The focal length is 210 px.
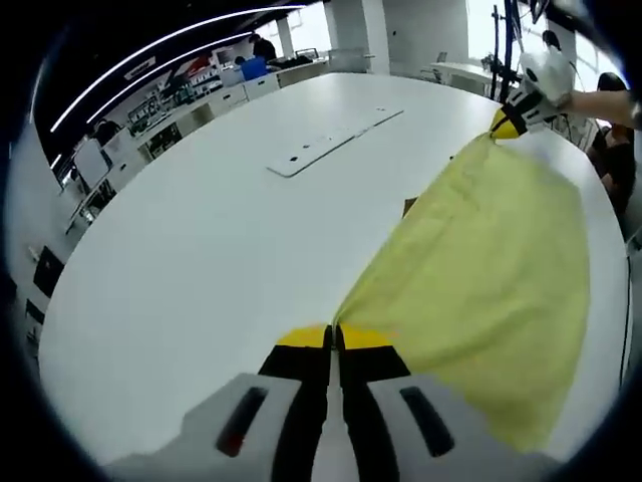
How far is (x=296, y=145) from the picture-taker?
0.989ft

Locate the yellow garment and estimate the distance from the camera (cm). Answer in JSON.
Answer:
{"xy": [492, 261], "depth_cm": 12.9}

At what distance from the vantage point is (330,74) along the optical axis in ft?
2.632

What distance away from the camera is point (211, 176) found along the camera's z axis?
0.292 m

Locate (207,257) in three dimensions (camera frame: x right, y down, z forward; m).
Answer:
(-0.124, 0.023, 0.185)

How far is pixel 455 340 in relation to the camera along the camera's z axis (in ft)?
0.321

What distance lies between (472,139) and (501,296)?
27.9cm

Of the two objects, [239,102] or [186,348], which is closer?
[186,348]

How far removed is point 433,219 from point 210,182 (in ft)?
0.996

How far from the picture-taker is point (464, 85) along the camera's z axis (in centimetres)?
139.4

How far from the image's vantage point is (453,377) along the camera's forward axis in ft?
0.276

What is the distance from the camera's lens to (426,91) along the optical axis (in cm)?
46.6

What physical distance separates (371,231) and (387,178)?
0.078 meters

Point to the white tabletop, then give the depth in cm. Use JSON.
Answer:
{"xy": [201, 261], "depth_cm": 18.2}

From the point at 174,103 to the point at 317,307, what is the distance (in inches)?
232.44

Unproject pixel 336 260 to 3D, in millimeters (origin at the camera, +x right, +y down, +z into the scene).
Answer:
(4, 20, 163)

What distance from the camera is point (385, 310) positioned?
123mm

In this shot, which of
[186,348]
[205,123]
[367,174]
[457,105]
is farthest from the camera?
[205,123]
